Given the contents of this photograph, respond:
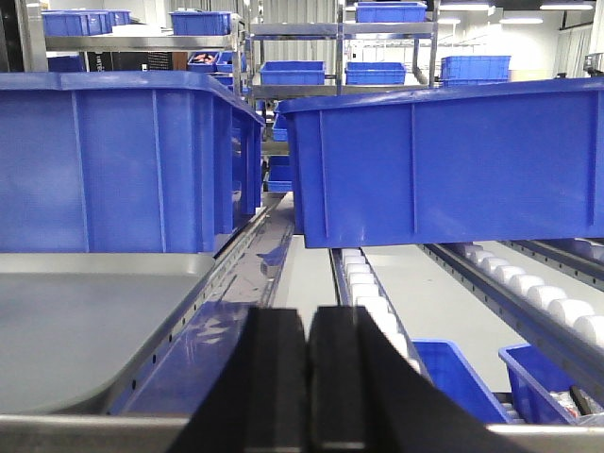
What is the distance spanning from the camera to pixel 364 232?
54.0 centimetres

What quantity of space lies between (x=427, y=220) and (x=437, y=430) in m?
0.485

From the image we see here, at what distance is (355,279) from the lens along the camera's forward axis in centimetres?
46.0

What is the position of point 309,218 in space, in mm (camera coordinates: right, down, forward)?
(9, 9, 542)

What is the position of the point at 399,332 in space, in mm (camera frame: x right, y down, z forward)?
(69, 85, 328)

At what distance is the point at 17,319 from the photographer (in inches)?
12.84

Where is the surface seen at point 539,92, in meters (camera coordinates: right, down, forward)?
(0.246, -0.122, 0.487)

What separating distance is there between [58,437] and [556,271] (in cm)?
62.4

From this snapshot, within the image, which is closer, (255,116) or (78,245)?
(78,245)

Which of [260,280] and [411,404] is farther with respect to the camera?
[260,280]

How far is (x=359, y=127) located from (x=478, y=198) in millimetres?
158

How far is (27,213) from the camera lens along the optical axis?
0.389 metres

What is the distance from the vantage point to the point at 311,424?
72mm

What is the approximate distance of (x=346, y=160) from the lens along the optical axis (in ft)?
1.709

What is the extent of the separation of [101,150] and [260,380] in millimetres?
339

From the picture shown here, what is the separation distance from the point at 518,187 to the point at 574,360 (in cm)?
25.0

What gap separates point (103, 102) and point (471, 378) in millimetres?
1106

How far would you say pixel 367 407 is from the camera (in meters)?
0.078

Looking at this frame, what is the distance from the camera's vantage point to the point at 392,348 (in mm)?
92

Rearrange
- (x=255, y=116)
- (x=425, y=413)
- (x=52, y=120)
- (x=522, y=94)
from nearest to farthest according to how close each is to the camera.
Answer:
(x=425, y=413), (x=52, y=120), (x=522, y=94), (x=255, y=116)

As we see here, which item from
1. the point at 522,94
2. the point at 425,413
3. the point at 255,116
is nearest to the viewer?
the point at 425,413

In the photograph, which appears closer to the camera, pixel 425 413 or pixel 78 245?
pixel 425 413

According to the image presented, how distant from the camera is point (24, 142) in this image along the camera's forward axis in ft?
1.229
